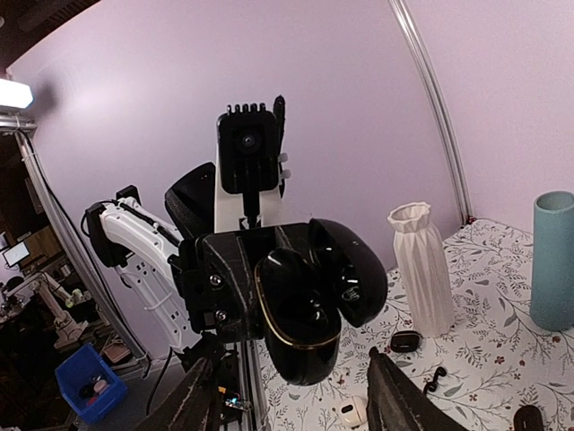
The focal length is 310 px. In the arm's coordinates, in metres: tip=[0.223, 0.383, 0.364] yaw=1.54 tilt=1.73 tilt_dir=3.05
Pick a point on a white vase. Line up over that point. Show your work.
White vase: pixel (419, 251)
Going straight down, the gripper lands at: (292, 370)
Offset right in the picture ≈ 0.144 m
Offset up in the picture ≈ 0.325 m
Picture right, in the arm's axes = (cos(yaw), sin(yaw)) = (cos(1.54), sin(1.54)) = (0.031, 1.000)
Picture up, in the arm's axes = (-sin(yaw), cos(yaw)) = (-1.000, 0.031)
Move = offset right × picture right + offset up × picture up = 0.144 × (0.031, 1.000) + 0.325 × (-1.000, 0.031) = (-0.321, 0.154) m
New position = tip + move = (0.223, 0.383) + (-0.321, 0.154) = (-0.098, 0.537) m
Distance to move = √((-0.321)² + 0.154²) = 0.356 m
Lined up already (within 0.02 m)? 0.356 ≥ 0.02, so no
